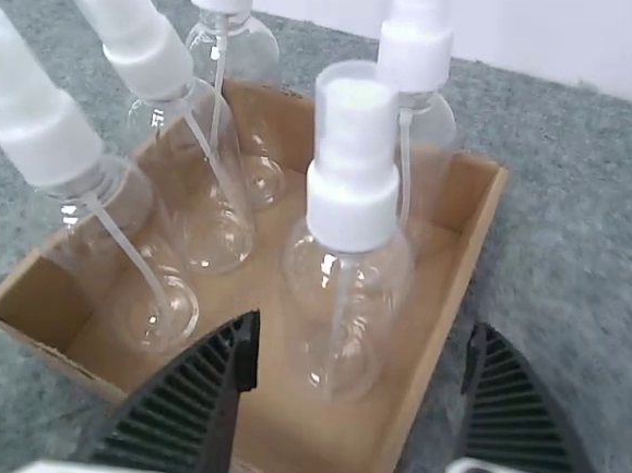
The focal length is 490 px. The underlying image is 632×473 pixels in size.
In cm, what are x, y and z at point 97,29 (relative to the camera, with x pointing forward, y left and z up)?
(14.1, 6.3, 6.0)

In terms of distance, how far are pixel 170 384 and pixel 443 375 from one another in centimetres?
14.6

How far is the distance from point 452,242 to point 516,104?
11.7cm

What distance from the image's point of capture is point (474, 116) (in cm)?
30.3

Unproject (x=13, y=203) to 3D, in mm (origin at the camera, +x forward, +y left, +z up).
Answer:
(271, 167, 18)

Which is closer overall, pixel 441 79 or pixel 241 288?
pixel 441 79

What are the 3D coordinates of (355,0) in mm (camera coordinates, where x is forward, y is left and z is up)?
(331, -27, 160)

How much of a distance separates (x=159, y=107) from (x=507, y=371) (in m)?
0.137

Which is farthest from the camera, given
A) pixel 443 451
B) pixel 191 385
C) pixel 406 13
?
pixel 443 451

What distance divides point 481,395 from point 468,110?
242mm

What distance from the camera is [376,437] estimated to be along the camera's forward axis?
20.3 cm

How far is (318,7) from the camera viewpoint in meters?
0.346

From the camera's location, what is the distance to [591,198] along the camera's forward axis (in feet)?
0.877

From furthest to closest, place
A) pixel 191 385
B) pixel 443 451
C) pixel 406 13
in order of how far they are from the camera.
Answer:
pixel 443 451, pixel 406 13, pixel 191 385

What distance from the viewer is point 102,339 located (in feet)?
0.747

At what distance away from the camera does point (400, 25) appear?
0.146 metres

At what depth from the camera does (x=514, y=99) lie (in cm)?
31.1

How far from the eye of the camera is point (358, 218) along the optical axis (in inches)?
4.82

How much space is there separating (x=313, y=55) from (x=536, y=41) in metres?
0.143

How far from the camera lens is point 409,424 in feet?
0.498

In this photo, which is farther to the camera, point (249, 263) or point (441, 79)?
point (249, 263)

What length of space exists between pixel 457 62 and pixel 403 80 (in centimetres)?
20.3

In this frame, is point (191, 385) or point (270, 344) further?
point (270, 344)
